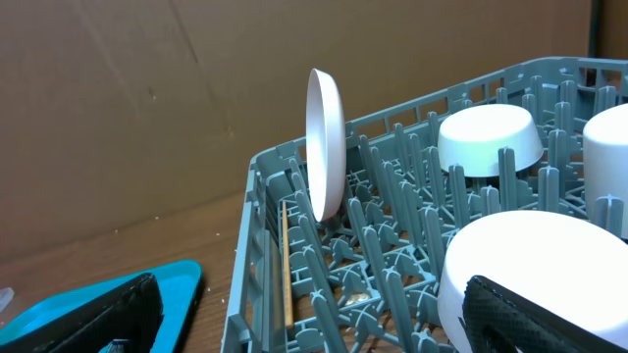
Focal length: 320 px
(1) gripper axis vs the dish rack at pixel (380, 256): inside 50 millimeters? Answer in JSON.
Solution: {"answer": false}
